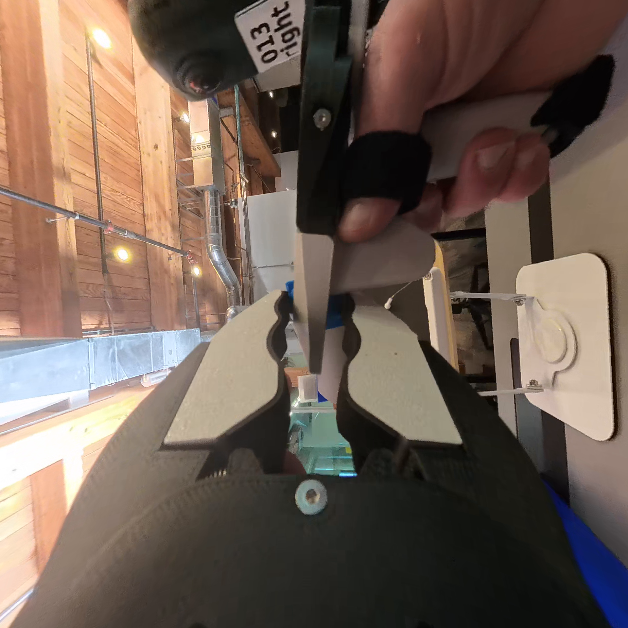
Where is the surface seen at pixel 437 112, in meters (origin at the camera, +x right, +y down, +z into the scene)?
(0.051, -0.084, 0.110)

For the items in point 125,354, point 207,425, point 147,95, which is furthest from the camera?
point 147,95

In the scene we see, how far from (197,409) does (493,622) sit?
0.218 ft

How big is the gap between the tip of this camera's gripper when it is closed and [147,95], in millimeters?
4419

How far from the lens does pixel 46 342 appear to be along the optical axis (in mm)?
1363

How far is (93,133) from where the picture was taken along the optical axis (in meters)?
2.563

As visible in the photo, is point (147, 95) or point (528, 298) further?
point (147, 95)

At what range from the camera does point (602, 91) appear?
0.342 ft

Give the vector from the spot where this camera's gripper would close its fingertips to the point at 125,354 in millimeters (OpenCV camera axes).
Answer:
(-1309, 294, 1689)

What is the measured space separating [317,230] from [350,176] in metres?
0.023

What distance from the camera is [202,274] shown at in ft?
14.133

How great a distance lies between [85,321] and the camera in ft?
7.932

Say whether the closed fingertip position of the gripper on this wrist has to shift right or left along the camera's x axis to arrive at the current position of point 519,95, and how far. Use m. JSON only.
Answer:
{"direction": "right", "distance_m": 0.082}

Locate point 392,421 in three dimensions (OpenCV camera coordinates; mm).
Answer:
(20, 27, 66)

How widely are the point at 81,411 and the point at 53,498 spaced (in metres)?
0.703

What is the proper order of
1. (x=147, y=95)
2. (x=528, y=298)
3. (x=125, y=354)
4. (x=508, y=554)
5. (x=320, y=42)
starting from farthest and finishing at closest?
(x=147, y=95)
(x=125, y=354)
(x=528, y=298)
(x=320, y=42)
(x=508, y=554)

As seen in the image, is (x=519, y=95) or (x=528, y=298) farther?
(x=528, y=298)

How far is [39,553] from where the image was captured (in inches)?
76.69

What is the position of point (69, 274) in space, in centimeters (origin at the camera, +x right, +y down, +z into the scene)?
(-181.3, -29.0, 195.7)

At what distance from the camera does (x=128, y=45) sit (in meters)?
3.109

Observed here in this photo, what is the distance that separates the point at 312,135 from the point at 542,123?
0.330 feet

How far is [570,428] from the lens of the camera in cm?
36.2

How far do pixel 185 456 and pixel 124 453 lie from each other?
0.014m

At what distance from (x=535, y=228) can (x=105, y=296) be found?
3.282m

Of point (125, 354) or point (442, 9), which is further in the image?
point (125, 354)

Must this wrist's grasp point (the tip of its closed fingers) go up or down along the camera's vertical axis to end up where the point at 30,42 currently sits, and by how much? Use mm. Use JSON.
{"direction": "up", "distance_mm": 1943}

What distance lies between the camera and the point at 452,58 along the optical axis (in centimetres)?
8.9
